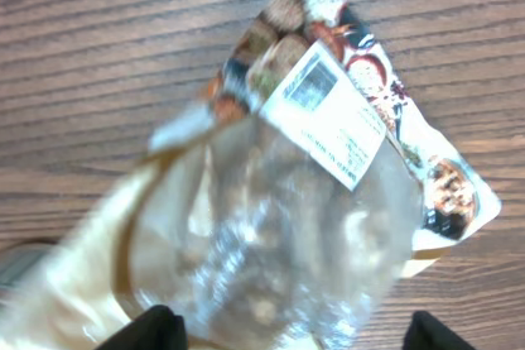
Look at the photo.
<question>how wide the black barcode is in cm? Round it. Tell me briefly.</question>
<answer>About 2 centimetres.</answer>
